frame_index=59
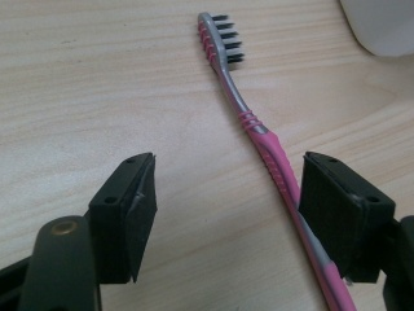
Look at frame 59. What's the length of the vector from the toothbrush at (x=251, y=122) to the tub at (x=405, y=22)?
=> 9.8 cm.
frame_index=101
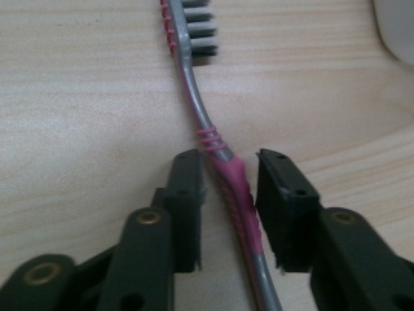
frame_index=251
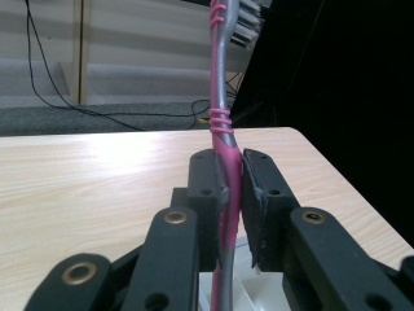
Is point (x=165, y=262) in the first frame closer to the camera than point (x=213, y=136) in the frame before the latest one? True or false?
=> False.
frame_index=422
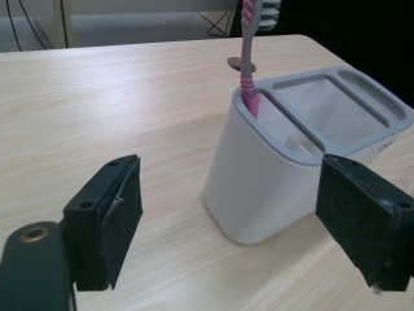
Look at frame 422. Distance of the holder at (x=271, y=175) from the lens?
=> 16.9 cm.
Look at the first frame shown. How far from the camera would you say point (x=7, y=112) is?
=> 11.9 cm.
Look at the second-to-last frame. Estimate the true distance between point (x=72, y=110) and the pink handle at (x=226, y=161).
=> 153.6 cm.
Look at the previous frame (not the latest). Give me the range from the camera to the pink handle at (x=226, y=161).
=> 10.1 cm.
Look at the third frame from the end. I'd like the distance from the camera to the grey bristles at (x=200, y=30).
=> 10.5 cm.
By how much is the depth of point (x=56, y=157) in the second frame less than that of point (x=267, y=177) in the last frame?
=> 7.1 cm.
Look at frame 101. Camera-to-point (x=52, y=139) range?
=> 10.0 cm.
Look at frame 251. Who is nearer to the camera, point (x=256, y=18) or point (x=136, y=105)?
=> Point (x=256, y=18).
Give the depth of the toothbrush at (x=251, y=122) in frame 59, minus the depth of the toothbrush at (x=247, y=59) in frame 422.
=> -2.3 cm.
